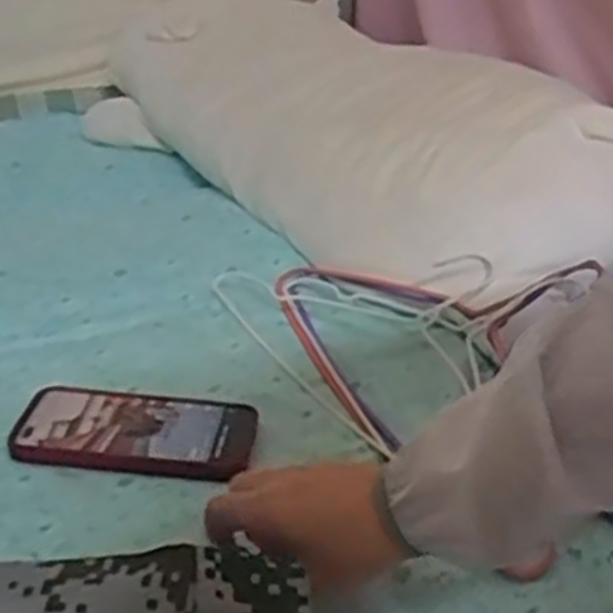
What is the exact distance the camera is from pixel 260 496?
53.5 centimetres

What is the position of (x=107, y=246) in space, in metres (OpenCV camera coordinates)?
(-0.203, -0.061, 0.964)

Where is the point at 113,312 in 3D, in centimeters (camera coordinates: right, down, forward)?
(-17.4, 0.5, 85.6)

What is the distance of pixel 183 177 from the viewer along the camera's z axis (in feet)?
3.837

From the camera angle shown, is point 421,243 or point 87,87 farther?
point 87,87

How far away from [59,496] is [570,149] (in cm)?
55.4

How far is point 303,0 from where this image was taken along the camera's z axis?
132.4cm

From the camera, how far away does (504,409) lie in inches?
17.12

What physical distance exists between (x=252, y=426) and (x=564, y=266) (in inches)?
12.17

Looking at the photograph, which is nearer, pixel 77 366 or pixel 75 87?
pixel 77 366

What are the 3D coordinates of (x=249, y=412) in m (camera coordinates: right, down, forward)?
(-0.042, 0.078, 0.710)

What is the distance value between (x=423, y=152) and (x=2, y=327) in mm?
414

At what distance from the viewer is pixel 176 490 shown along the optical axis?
0.634 metres

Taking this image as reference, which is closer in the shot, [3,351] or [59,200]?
[3,351]

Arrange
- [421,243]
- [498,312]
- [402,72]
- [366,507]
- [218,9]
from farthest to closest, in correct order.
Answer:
1. [218,9]
2. [402,72]
3. [421,243]
4. [498,312]
5. [366,507]

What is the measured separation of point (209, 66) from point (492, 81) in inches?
15.05

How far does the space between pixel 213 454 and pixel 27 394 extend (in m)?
0.165

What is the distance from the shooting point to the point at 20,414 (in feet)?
2.319

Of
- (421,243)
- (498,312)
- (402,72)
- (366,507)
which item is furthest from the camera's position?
(402,72)

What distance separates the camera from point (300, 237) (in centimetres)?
93.6

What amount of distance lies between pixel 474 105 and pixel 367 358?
0.990ft

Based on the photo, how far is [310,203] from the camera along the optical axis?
95.2 centimetres

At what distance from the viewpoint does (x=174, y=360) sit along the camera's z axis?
79.5 centimetres
